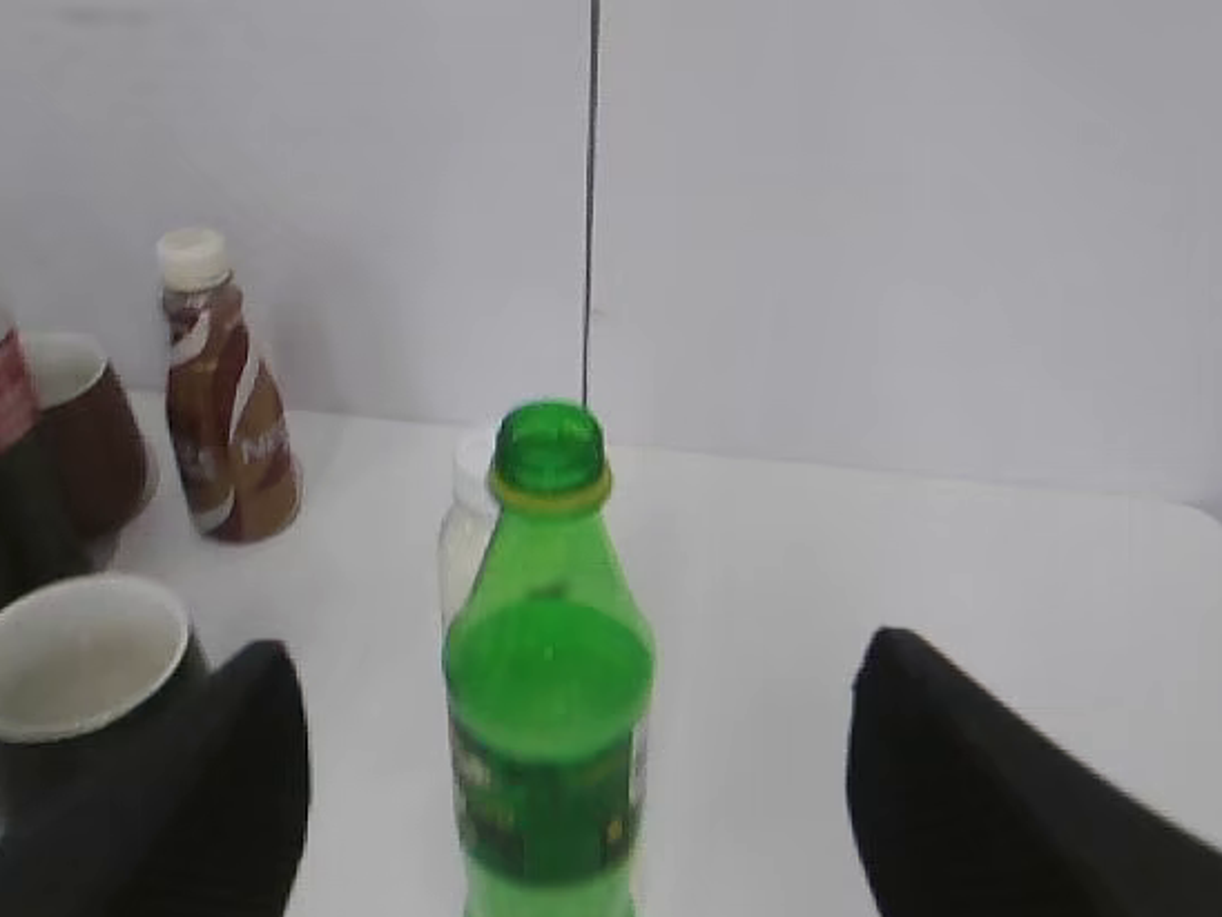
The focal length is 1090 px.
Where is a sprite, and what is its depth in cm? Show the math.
Position in the image: (542, 761)
Edge pixels: (448, 722), (649, 707)
Apparent size = sqrt((649 - 448)**2 + (722 - 707)**2) = 202 px
True size ~ 5.4 cm
Depth = focal length * true size / apparent size = 1090 * 5.4 / 202 = 29.1 cm
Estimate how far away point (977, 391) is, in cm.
58.7
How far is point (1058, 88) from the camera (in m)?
0.487
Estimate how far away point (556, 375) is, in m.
0.623
